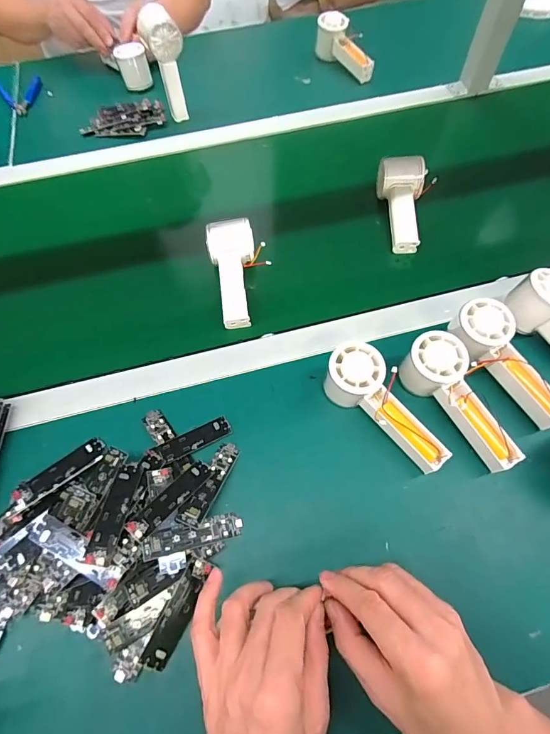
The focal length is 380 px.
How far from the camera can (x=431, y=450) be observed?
382mm

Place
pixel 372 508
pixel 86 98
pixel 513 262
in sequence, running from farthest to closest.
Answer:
pixel 513 262 > pixel 86 98 > pixel 372 508

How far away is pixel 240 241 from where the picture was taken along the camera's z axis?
50.4cm

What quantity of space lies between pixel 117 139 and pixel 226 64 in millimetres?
321

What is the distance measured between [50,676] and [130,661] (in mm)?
69

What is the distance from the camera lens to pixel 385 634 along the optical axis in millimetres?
245

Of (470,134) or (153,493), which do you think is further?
(470,134)

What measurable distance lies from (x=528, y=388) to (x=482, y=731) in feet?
0.982

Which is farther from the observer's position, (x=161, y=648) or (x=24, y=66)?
(x=24, y=66)

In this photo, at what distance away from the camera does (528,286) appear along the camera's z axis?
43.6 cm

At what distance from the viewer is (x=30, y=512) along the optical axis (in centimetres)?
37.4

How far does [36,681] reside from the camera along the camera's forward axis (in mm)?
327

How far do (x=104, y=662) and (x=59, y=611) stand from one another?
6.1 centimetres

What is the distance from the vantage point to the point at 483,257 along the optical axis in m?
0.874

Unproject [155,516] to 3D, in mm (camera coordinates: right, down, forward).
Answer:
(-110, 138, 354)

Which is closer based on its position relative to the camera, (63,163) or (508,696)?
(508,696)

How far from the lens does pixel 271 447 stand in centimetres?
42.0

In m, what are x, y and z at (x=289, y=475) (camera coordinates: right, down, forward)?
(0.015, 0.116, 0.411)

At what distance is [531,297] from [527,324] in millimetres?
38

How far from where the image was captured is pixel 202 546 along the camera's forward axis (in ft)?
1.186

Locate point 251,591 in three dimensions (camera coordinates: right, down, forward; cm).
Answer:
(-1.8, 17.3, 29.7)

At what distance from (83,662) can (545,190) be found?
102.0 cm

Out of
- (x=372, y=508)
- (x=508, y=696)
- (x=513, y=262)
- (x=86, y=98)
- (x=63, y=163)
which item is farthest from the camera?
(x=513, y=262)
